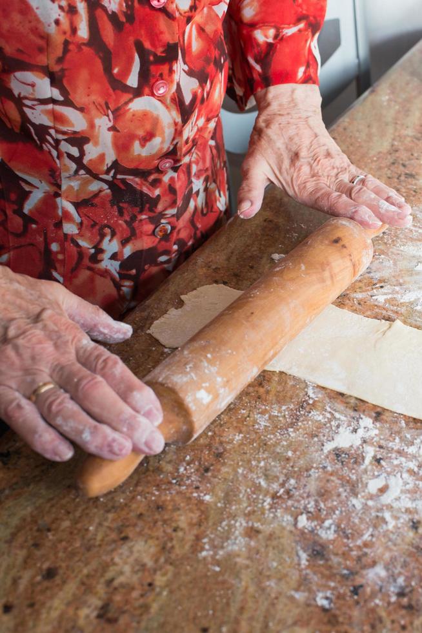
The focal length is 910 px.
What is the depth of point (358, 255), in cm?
87.9
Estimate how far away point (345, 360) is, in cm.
82.9
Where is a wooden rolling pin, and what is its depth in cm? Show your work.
Pixel: (242, 340)
Opposite edges: (85, 492), (382, 228)
Apparent span = √((382 - 85)² + (492 - 228)²) = 397 px
True span ≈ 34.0 cm
Depth = focal length · true span / apparent span = 910 · 34.0 / 397 = 77.9 cm
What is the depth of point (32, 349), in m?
0.720
